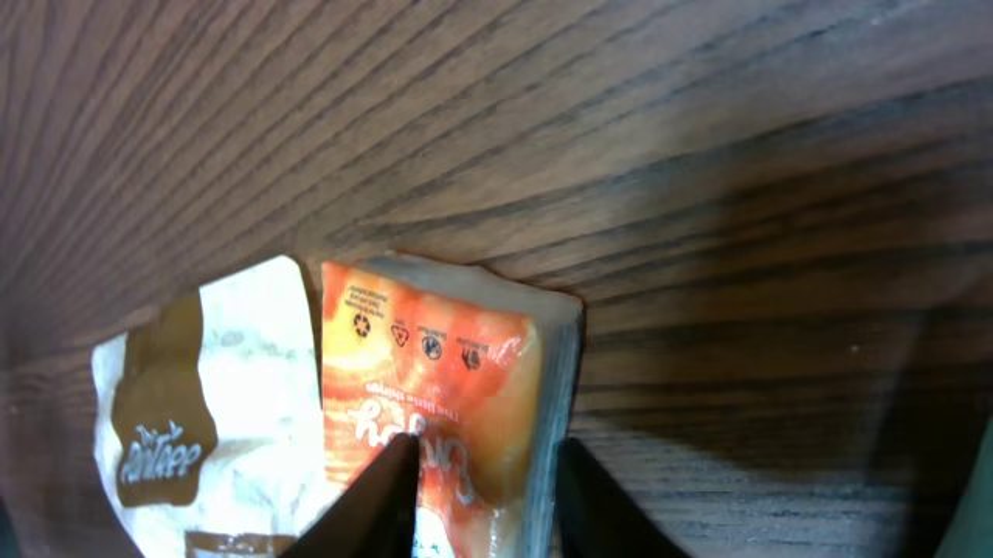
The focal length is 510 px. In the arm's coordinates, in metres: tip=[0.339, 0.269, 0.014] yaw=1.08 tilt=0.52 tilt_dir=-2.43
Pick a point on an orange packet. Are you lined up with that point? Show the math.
Orange packet: pixel (442, 365)
Going straight down, the gripper lands at: (491, 461)
Gap right in the image ≈ -0.009 m
Gap up in the image ≈ 0.018 m
Image right, in the arm's axes = (cos(yaw), sin(yaw)) = (cos(1.08), sin(1.08)) = (0.471, 0.882)
Image up, in the arm's axes = (-sin(yaw), cos(yaw)) = (-0.882, 0.471)
Move = gap right × image right + gap up × image up = -0.009 × (0.471, 0.882) + 0.018 × (-0.882, 0.471) = (-0.020, 0.001) m
New position = tip + move = (0.339, 0.269) + (-0.020, 0.001) = (0.319, 0.270) m
Length of the move = √((-0.020)² + 0.001²) = 0.02002 m
Lined up (within 0.02 m)? 0.02002 ≥ 0.02, so no
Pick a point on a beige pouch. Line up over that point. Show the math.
Beige pouch: pixel (204, 419)
Going straight down, the gripper lands at: (491, 461)
Gap right in the image ≈ -0.102 m
Gap up in the image ≈ -0.023 m, after correcting for the viewing angle (in raw pixels, the point is above the landing spot)
Image right, in the arm's axes = (cos(yaw), sin(yaw)) = (cos(1.08), sin(1.08)) = (0.471, 0.882)
Image up, in the arm's axes = (-sin(yaw), cos(yaw)) = (-0.882, 0.471)
Move = gap right × image right + gap up × image up = -0.102 × (0.471, 0.882) + (-0.023) × (-0.882, 0.471) = (-0.028, -0.101) m
New position = tip + move = (0.339, 0.269) + (-0.028, -0.101) = (0.311, 0.168) m
Length of the move = √((-0.028)² + (-0.101)²) = 0.105 m
Lined up before the move (within 0.02 m)? 0.105 ≥ 0.02, so no
